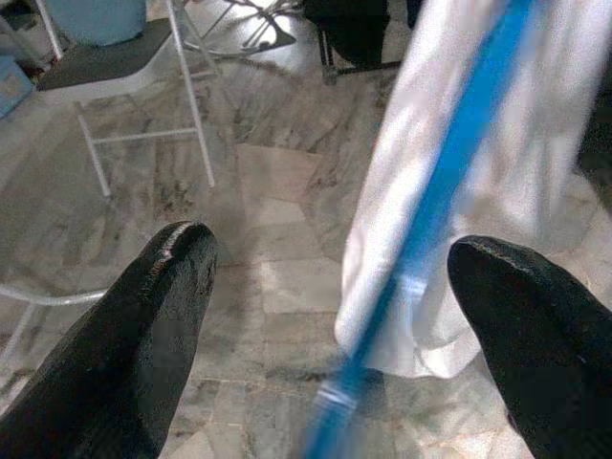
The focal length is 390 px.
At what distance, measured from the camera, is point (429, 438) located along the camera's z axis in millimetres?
741

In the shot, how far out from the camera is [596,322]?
6.3 cm

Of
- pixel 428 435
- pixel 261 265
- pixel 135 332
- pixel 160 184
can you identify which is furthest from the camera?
pixel 160 184

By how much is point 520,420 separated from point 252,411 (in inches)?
32.77

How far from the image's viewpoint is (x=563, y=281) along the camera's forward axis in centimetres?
7.2

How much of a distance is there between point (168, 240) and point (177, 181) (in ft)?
4.148

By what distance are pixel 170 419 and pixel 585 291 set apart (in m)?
0.083

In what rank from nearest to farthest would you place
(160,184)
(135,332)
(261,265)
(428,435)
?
(135,332) → (428,435) → (261,265) → (160,184)

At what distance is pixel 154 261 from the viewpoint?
0.246ft

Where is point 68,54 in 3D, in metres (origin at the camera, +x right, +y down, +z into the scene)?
(-0.705, -0.507, 1.131)

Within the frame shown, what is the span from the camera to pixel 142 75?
0.965m

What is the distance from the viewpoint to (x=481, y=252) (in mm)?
89

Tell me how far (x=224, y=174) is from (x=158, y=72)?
14.16 inches

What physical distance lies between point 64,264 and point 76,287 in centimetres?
11.3

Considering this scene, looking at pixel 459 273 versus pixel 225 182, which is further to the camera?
pixel 225 182

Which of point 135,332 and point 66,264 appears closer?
point 135,332

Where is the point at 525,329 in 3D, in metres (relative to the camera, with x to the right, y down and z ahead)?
(0.041, 0.019, 0.074)

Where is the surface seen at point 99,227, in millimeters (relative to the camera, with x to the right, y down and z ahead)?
(-662, -2, 1222)

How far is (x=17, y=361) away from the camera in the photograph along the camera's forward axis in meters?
1.003

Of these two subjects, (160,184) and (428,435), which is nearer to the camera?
(428,435)

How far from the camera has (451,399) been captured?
0.768 meters

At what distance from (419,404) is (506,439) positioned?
6.32 inches

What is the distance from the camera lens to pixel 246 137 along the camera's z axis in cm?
135.6
